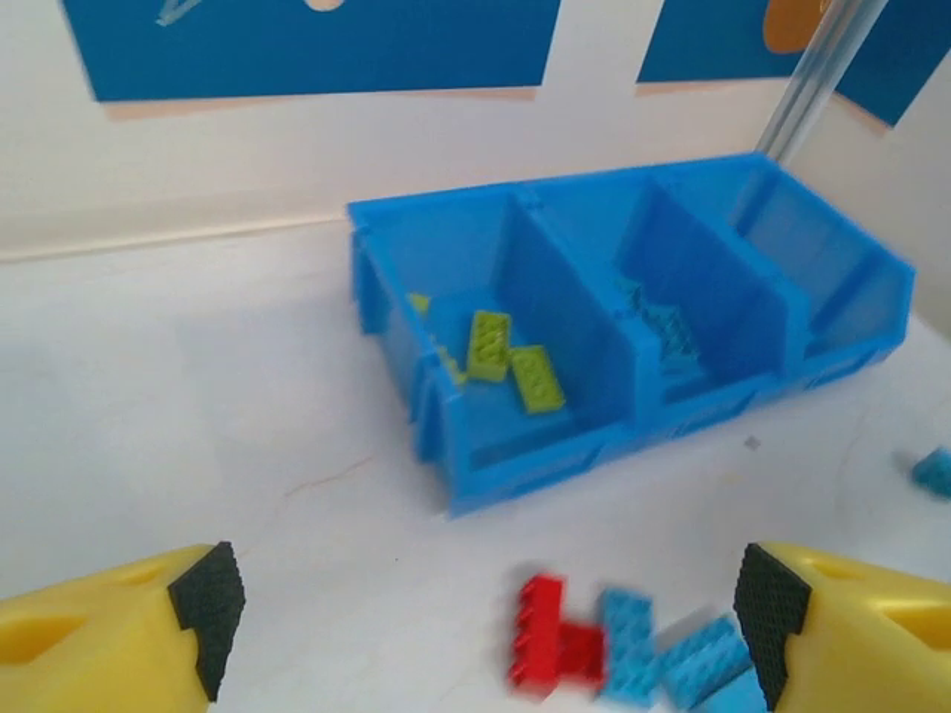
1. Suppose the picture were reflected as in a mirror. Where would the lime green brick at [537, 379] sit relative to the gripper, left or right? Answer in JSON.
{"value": "left"}
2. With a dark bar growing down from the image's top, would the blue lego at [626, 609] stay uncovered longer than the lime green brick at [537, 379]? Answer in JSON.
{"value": "yes"}
